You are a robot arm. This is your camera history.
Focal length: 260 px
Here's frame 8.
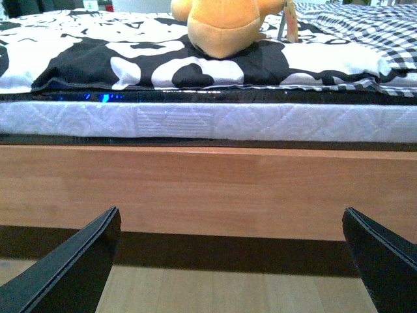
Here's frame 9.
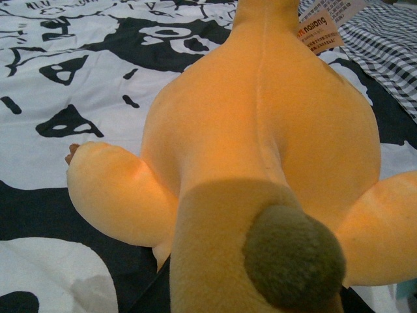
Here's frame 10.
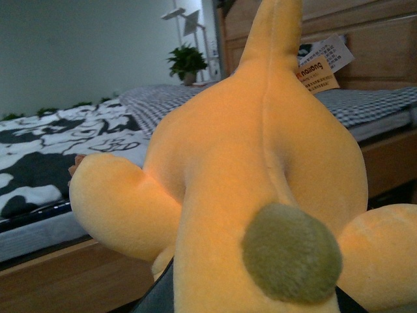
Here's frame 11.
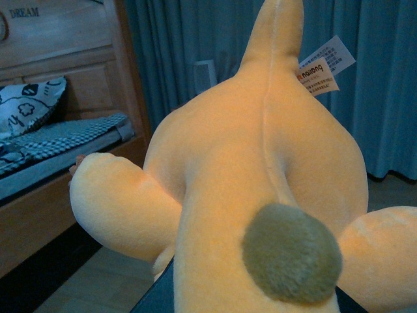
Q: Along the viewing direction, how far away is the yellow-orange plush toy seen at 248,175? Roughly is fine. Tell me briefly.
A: Approximately 74 mm.
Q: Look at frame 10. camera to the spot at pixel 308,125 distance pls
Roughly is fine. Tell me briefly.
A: Roughly 123 mm.
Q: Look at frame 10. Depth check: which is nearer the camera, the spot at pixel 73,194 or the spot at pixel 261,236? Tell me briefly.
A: The spot at pixel 261,236 is closest.
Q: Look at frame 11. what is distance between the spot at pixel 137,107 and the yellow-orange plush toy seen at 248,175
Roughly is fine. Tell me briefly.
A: 1091 mm
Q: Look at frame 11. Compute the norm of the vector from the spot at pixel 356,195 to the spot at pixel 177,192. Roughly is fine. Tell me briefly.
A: Just about 81 mm.
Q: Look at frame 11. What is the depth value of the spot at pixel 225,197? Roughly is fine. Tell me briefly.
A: It's 69 mm away.
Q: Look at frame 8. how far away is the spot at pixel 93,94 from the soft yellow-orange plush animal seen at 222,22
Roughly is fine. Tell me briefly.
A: Best guess: 192 mm.
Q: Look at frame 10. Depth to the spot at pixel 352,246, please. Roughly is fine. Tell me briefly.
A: 114 mm.
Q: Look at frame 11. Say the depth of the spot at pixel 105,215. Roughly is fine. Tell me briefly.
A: It's roughly 114 mm from the lens.
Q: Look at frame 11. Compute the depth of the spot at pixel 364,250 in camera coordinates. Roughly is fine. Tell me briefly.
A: Around 109 mm.
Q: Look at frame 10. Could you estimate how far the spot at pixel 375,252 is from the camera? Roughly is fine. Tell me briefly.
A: The depth is 109 mm.
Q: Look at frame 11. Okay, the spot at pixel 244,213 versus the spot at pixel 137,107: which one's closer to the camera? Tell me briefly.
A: It's the spot at pixel 244,213.
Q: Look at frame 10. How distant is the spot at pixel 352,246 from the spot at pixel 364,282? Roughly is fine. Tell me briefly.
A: They're about 14 mm apart.
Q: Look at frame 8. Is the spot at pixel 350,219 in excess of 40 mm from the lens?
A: yes
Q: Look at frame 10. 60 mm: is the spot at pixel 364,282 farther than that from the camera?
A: yes
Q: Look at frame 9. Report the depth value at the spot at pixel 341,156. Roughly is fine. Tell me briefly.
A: Estimated at 108 mm.
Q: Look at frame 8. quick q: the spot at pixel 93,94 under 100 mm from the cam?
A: no
